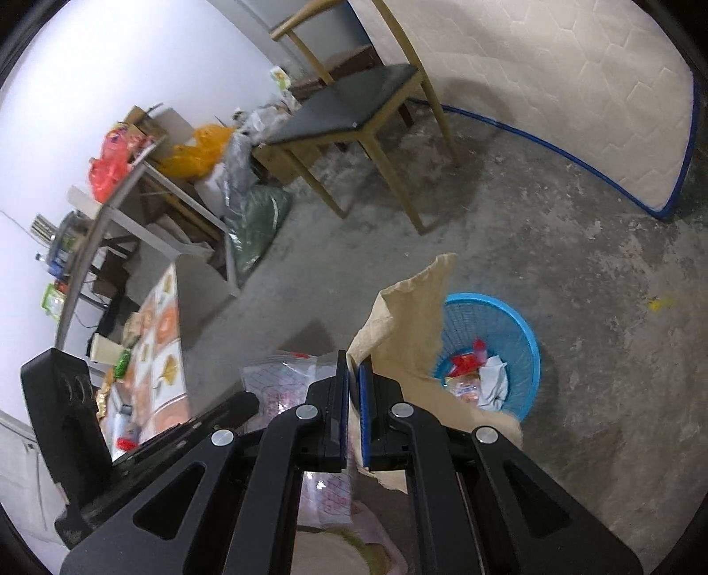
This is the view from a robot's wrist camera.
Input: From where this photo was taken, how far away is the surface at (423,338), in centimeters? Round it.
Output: 14
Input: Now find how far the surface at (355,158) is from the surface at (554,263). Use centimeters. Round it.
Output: 97
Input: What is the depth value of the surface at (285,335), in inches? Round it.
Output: 35
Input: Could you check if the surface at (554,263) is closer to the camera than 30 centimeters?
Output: nope
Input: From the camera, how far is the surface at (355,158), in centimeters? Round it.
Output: 117
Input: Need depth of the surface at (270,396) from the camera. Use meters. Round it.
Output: 0.17
